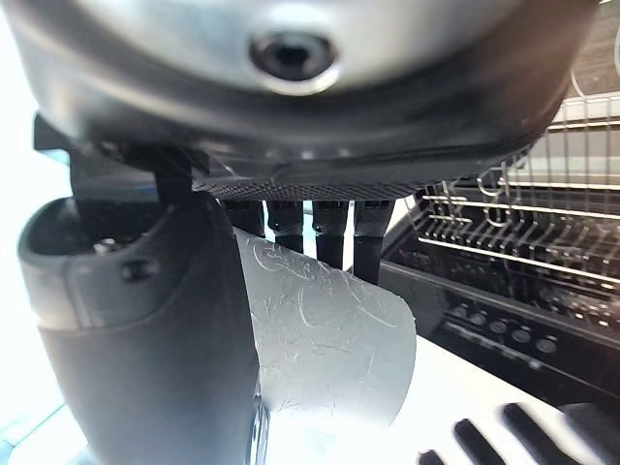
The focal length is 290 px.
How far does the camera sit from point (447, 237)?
461mm

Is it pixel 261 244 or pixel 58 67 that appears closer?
pixel 58 67

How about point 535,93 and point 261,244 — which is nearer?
point 535,93

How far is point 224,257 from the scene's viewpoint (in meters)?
0.062

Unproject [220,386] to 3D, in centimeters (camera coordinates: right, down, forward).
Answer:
(-1.9, 3.0, 6.1)

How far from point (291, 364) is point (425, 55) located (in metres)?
0.088

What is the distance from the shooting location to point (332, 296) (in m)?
0.108

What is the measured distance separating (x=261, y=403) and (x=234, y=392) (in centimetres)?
2.3

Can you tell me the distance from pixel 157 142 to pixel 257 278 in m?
0.058

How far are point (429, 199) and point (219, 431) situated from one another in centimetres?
52.1

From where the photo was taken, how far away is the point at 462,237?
1.466 feet

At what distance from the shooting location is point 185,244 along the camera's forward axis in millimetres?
53

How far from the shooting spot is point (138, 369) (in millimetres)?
51

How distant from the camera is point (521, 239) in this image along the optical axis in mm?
395

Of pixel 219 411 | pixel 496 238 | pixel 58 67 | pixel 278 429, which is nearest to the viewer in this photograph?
pixel 58 67

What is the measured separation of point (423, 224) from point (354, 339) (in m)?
0.441

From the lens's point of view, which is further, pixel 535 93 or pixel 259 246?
pixel 259 246

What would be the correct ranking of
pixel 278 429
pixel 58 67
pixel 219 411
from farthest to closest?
pixel 278 429 → pixel 219 411 → pixel 58 67

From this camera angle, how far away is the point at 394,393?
101 millimetres

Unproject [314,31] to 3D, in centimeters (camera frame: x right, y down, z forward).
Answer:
(0.1, -2.9, 4.0)

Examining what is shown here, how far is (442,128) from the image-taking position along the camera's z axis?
0.051 m

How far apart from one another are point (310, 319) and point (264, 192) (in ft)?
0.159

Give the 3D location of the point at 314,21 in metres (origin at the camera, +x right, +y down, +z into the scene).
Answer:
(0.001, -0.030, 0.039)
